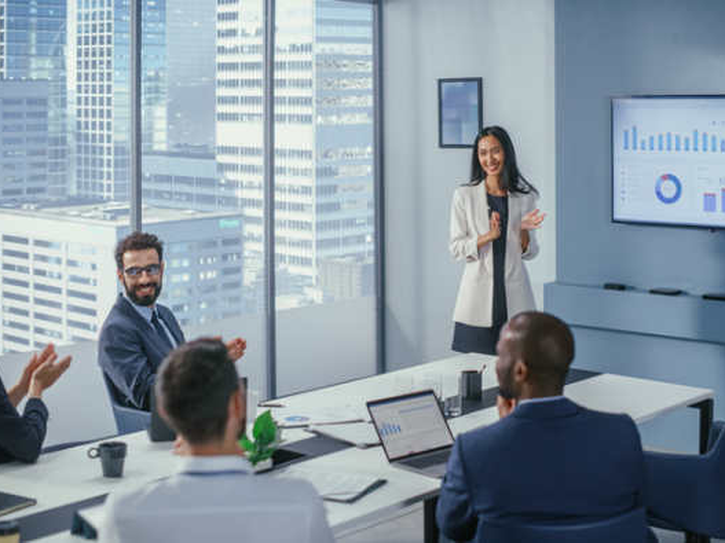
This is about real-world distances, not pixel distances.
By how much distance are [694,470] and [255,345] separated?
11.4 feet

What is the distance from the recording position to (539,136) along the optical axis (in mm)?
5942

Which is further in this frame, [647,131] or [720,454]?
[647,131]

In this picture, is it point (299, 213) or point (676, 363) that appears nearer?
point (676, 363)

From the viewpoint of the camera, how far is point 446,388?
3.76 m

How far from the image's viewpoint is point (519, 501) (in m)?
2.21

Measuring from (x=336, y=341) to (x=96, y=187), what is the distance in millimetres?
2136

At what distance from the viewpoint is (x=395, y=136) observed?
6.76m

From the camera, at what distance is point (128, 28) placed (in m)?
5.22

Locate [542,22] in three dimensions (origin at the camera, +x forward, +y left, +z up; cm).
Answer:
(585, -111, 153)

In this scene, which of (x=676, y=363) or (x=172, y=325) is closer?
(x=172, y=325)

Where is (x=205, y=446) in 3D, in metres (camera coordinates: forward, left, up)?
(1.77, 0.29, -0.32)

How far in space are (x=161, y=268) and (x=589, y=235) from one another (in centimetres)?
272

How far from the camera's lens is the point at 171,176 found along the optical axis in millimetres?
5538

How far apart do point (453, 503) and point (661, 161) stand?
3.42 meters

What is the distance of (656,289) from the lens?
17.3 ft

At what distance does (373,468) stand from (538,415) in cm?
74

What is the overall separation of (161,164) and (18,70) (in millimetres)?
962

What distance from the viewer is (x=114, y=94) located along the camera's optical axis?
204 inches

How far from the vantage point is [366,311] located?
6883 mm

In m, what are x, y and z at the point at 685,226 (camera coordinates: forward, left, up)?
(5.12, -1.75, 0.25)

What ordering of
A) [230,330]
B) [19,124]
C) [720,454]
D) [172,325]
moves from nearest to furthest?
[720,454] → [172,325] → [19,124] → [230,330]

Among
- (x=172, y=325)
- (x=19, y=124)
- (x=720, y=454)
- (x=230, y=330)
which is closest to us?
(x=720, y=454)
